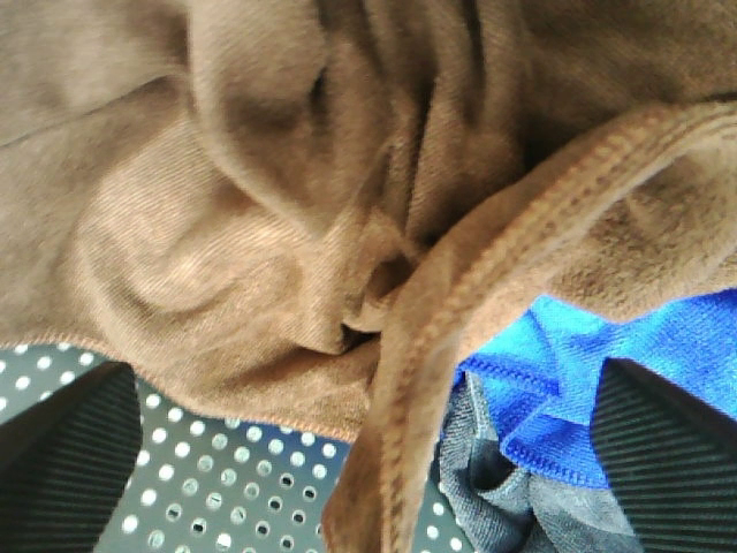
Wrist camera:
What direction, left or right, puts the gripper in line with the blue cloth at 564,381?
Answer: Horizontally, the blue cloth at 564,381 is offset from the gripper to the right.
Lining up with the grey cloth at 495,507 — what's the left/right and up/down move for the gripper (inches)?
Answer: Lining the jaws up with the grey cloth at 495,507 requires a translation of 2.1 inches to the right and 4.3 inches down.
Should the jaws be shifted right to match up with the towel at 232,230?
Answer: no
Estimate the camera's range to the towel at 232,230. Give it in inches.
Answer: The camera is separated from the towel at 232,230 by 6.6 inches.
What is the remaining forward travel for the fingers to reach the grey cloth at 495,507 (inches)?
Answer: Along the gripper's pointing direction, the grey cloth at 495,507 lies ahead of the fingertips by 3.1 inches.
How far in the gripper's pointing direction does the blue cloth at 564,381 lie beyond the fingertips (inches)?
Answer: The approach depth from the fingertips to the blue cloth at 564,381 is about 2.5 inches.
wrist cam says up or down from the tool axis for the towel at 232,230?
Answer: In the gripper's camera frame, the direction toward the towel at 232,230 is up.
